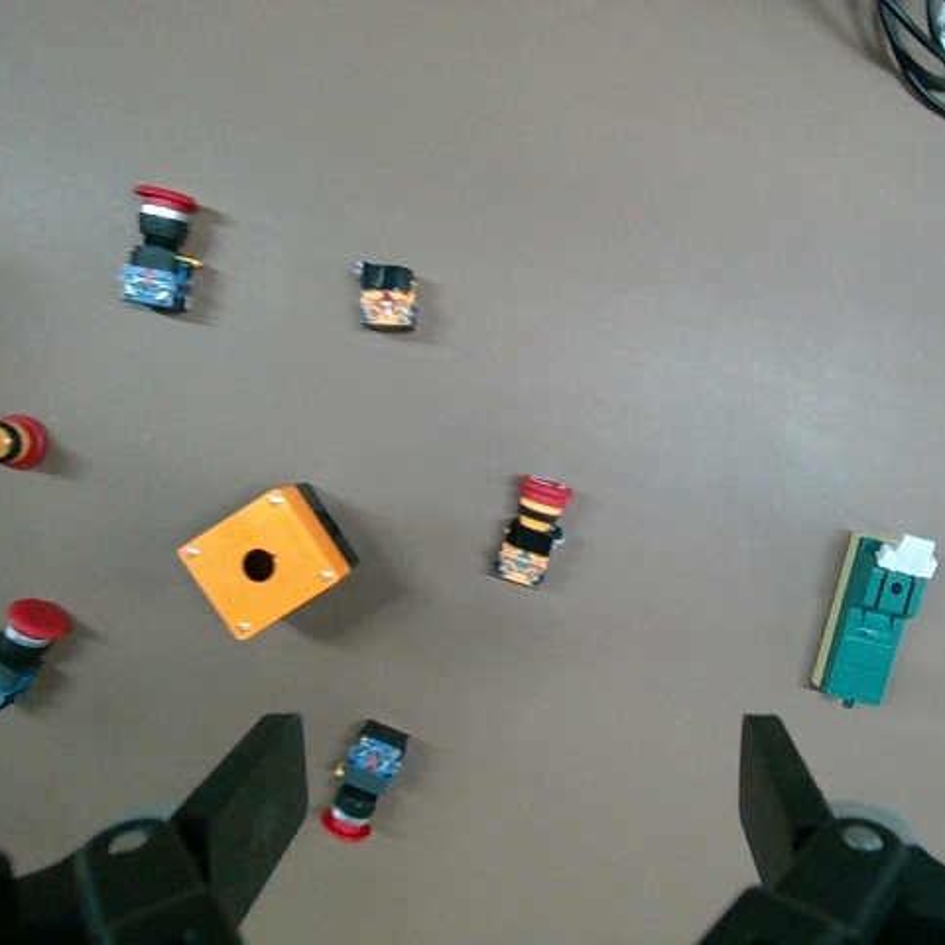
load switch in view - Yes
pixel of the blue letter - No blue letter in view
orange box position in the image - <264, 562>
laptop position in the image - Laptop not visible
red-capped button pixel - <365, 776>
